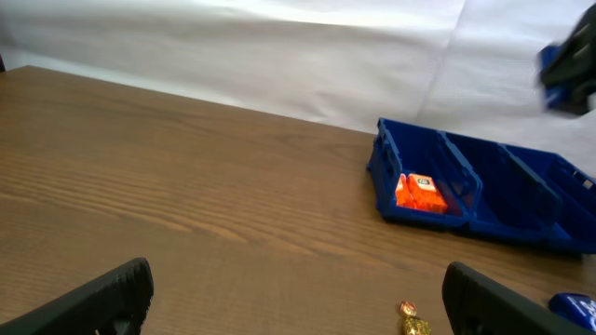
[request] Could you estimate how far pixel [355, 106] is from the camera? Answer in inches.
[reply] 23.1 inches
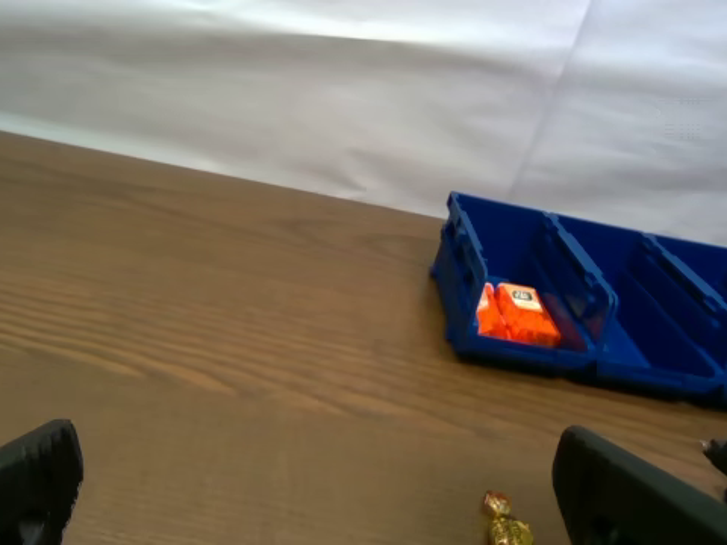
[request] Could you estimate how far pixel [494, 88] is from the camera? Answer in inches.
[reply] 21.6 inches
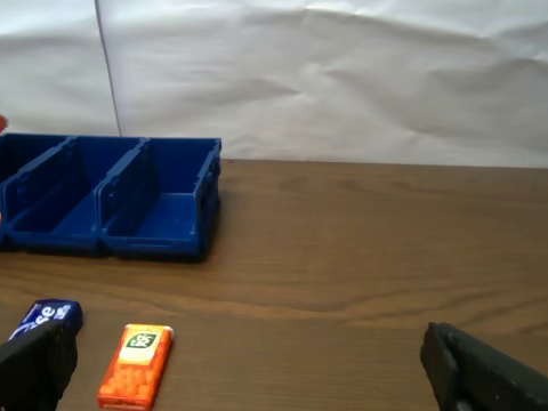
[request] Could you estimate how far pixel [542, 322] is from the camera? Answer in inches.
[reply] 13.1 inches
